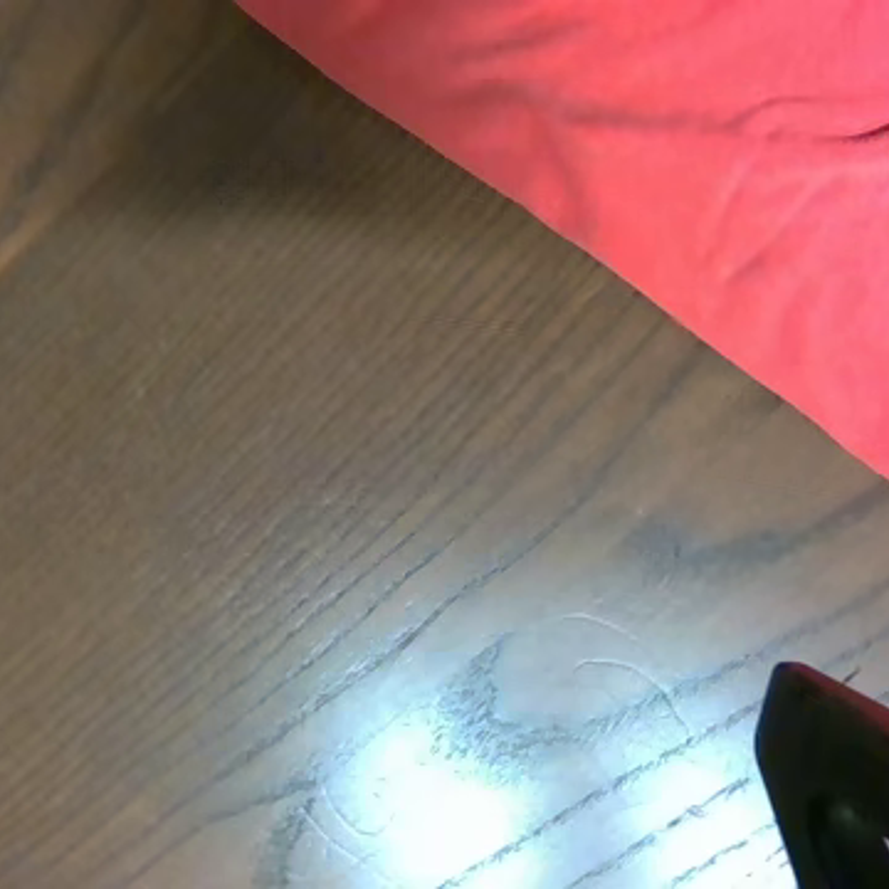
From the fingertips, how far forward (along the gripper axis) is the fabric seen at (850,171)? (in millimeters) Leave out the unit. 151
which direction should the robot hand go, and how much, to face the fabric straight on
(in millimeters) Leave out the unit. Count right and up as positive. [130, 49]
